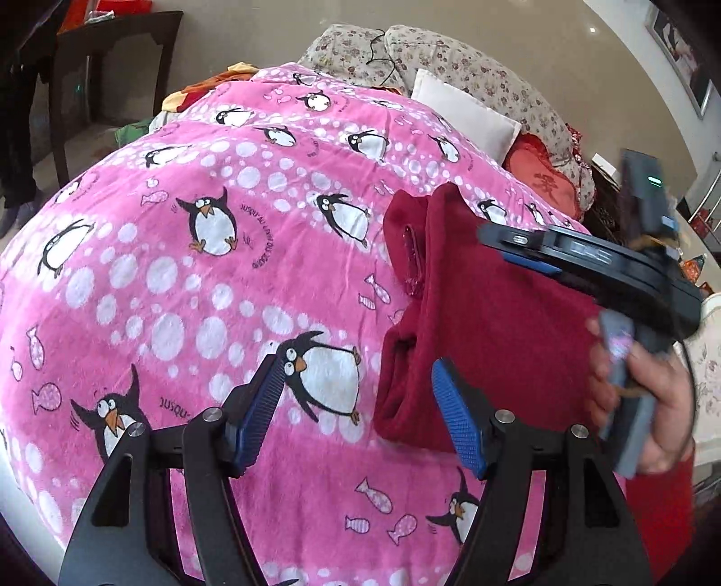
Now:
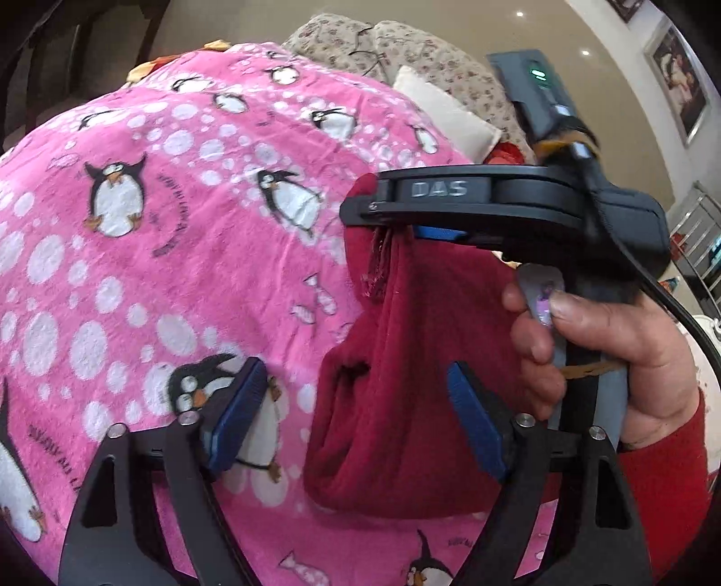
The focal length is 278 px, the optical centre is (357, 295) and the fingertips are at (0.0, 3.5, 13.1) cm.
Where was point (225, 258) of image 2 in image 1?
[305, 266]
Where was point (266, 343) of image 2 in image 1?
[344, 323]
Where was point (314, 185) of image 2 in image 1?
[361, 203]
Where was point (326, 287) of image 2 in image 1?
[381, 283]
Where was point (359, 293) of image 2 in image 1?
[406, 290]
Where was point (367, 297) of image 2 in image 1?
[412, 295]
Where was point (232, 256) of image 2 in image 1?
[310, 264]
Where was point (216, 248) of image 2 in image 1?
[297, 259]
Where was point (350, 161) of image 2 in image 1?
[387, 178]
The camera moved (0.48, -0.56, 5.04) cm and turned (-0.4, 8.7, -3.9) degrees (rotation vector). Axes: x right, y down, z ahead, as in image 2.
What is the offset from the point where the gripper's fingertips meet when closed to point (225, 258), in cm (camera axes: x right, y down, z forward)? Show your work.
Match in image 1: (305, 266)
Lens distortion: too large to triangulate
Estimated depth ≈ 12.4 cm
Right of the camera ≈ -6.4 cm
Down from the camera ≈ -1.8 cm
From the fingertips = (right, down, depth) - fingertips = (-6.4, -1.8, 12.4) - (0.0, 3.5, 13.1) = (-6.4, -5.3, -0.7) cm
Between the fingers? no
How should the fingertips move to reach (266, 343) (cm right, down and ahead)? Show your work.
Match in image 1: (344, 323)
Lens distortion: too large to triangulate
Estimated depth ≈ 11.8 cm
Right of the camera ≈ -4.1 cm
Down from the camera ≈ 2.1 cm
From the fingertips = (right, down, depth) - fingertips = (-4.1, 2.1, 11.8) - (0.0, 3.5, 13.1) = (-4.1, -1.4, -1.3) cm
Between the fingers? maybe
